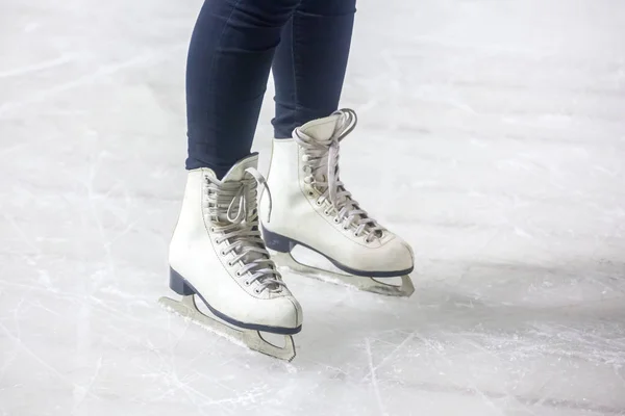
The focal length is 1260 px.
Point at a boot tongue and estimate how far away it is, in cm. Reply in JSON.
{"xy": [321, 128], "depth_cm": 216.9}
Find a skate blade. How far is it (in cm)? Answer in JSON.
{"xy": [346, 278], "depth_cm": 228.0}
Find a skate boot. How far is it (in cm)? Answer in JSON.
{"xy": [230, 262], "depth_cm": 206.7}
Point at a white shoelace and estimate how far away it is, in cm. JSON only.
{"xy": [330, 179], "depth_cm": 219.7}
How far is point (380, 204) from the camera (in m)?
2.661
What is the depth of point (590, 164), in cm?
297.2
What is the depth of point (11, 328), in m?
2.090
